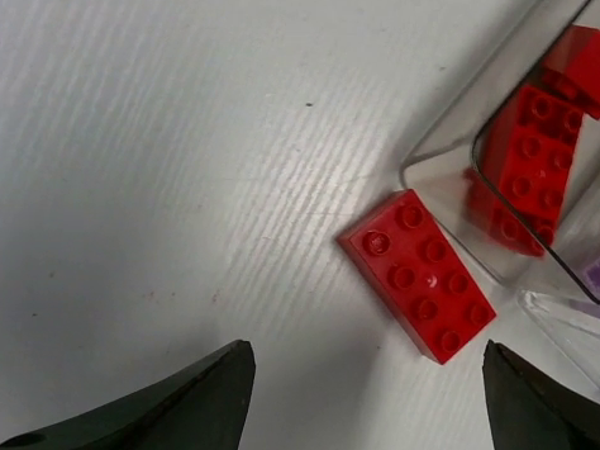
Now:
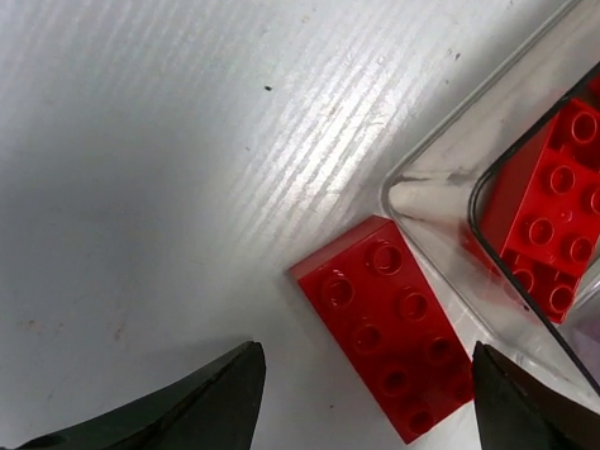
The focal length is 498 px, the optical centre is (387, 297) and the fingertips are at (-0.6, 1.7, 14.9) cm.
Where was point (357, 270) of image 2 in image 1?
[391, 227]
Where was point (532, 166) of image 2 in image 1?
[509, 139]
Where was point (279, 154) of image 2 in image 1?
[321, 151]
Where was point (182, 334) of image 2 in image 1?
[262, 293]
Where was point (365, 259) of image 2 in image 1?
[395, 218]
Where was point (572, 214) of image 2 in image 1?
[543, 172]
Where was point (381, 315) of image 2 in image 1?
[412, 258]
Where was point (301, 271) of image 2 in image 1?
[349, 234]
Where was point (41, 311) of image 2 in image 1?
[158, 284]
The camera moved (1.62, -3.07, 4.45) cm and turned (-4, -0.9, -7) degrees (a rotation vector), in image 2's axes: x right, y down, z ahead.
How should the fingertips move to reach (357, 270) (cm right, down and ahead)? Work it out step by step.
Same point in image 1: (391, 227)
Lens distortion: small
Without the rotation = (391, 227) rotated by (4, 0.9, 7) degrees = (410, 193)
Parallax in y = 193 − 270 = -77 px
Pixels from centre = 193 − 297 = -104 px
Depth = (focal length × move down − pixels from centre × move ahead) / parallax = (498 × (-3.07) − (-104) × 4.45) / (-77) = (-1528.86 − (-462.8)) / (-77) = -1066.06 / (-77) = 13.8 cm
Right of the camera = (x − centre x) × depth / focal length = (357 − 387) × 13.8 / 498 = -0.8 cm
Down from the camera = (y − centre y) × depth / focal length = (270 − 297) × 13.8 / 498 = -0.7 cm
Offset = (right, down, depth) − fingertips = (-0.8, -0.7, 13.8) − (-0.6, 1.7, 14.9) = (-0.2, -2.4, -1.1) cm
Between the fingers? no
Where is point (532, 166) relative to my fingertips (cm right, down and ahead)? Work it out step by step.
Same point in image 1: (509, 139)
Lens distortion: small
Without the rotation = (509, 139) rotated by (4, 0.9, 7) degrees = (541, 116)
Parallax in y = 116 − 166 = -50 px
Pixels from centre = 116 − 297 = -181 px
Depth = (focal length × move down − pixels from centre × move ahead) / parallax = (498 × (-3.07) − (-181) × 4.45) / (-50) = (-1528.86 − (-805.45)) / (-50) = -723.41 / (-50) = 14.5 cm
Right of the camera = (x − centre x) × depth / focal length = (532 − 387) × 14.5 / 498 = 4.2 cm
Down from the camera = (y − centre y) × depth / focal length = (166 − 297) × 14.5 / 498 = -3.8 cm
Offset = (right, down, depth) − fingertips = (4.2, -3.8, 14.5) − (-0.6, 1.7, 14.9) = (4.8, -5.5, -0.4) cm
Between the fingers? no
